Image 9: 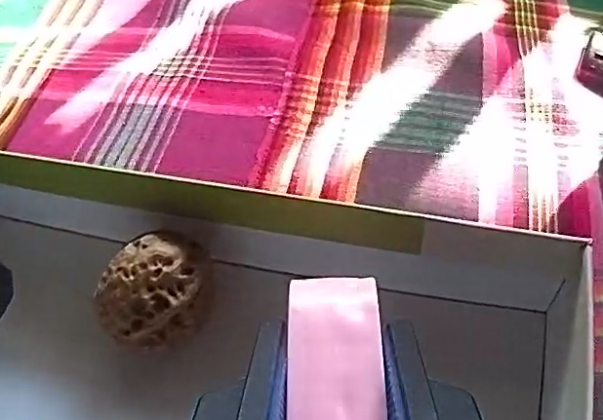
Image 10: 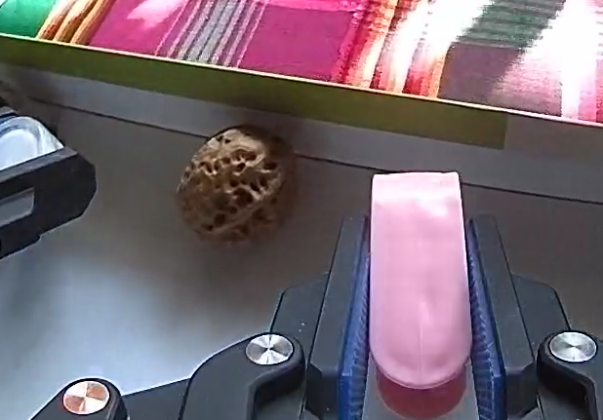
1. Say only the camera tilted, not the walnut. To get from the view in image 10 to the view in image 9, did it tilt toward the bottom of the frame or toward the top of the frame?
toward the top of the frame
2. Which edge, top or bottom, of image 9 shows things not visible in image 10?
top
